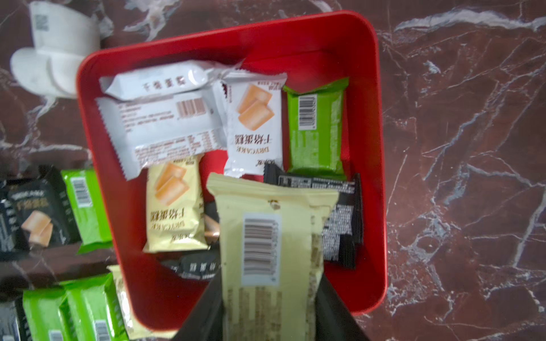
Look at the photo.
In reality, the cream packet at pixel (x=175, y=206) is 47 millimetres wide.
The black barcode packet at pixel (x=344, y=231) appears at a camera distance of 154 millimetres.
